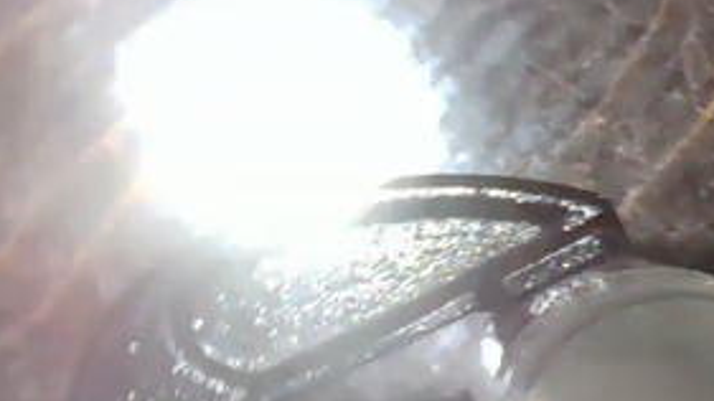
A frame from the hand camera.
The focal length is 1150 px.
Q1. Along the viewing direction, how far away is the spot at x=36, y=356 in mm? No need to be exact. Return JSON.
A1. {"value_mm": 280}

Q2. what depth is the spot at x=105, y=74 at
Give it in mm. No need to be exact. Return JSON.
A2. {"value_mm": 279}

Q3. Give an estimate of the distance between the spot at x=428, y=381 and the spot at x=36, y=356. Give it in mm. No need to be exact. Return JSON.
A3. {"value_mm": 92}

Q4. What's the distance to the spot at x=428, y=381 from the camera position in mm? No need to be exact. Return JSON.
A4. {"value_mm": 272}

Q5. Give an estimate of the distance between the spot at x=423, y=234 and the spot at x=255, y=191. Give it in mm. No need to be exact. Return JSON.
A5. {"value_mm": 44}

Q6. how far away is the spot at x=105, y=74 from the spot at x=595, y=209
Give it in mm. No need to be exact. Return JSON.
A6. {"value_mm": 120}

